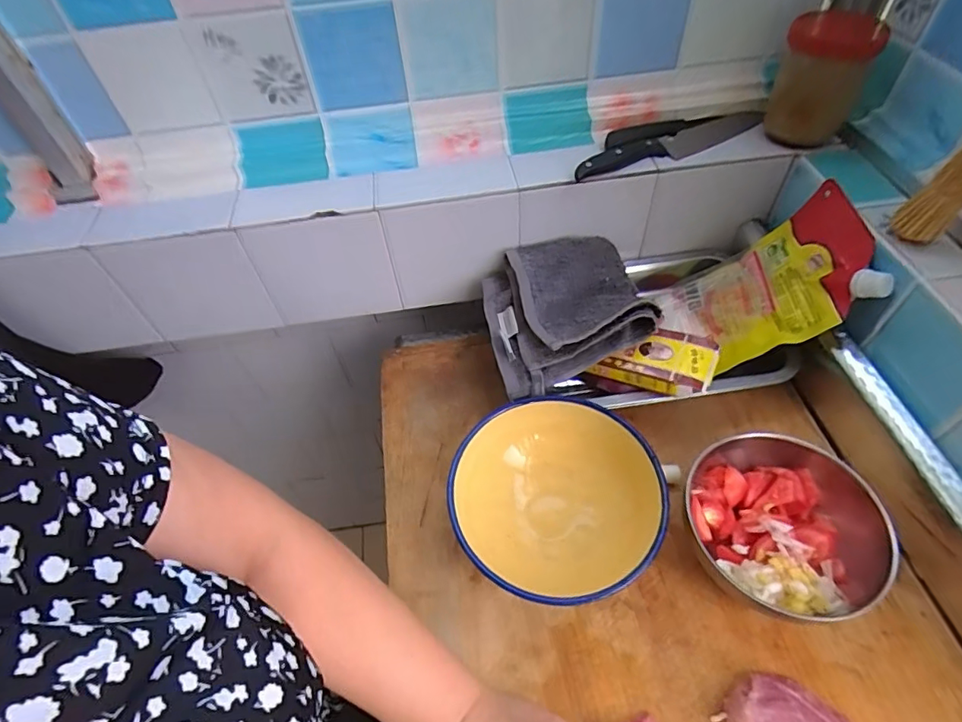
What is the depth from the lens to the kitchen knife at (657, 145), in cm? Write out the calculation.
Edge pixels: (581, 162), (762, 121)
Real size parallel to the image plane ≈ 19.7 cm
Size in pixels = sqrt((762 - 581)^2 + (162 - 121)^2) = 186 px
Focal length ≈ 520 px
Depth = focal length * real size / size in pixels = 520 * 19.7 / 186 = 55.1 cm
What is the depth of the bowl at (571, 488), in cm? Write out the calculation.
Edge pixels: (446, 501), (669, 501)
Real size parallel to the image plane ≈ 19.2 cm
Size in pixels = 669 - 446 = 223 px
Depth = focal length * real size / size in pixels = 520 * 19.2 / 223 = 44.8 cm
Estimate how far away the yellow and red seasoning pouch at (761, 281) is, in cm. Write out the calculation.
Edge pixels: (655, 337), (854, 208)
Real size parallel to the image plane ≈ 24.1 cm
Size in pixels = sqrt((854 - 655)^2 + (337 - 208)^2) = 237 px
Depth = focal length * real size / size in pixels = 520 * 24.1 / 237 = 52.9 cm
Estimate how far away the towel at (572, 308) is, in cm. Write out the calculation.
Edge pixels: (505, 389), (659, 308)
Real size parallel to the image plane ≈ 18.3 cm
Size in pixels = sqrt((659 - 505)^2 + (389 - 308)^2) = 174 px
Depth = focal length * real size / size in pixels = 520 * 18.3 / 174 = 54.7 cm
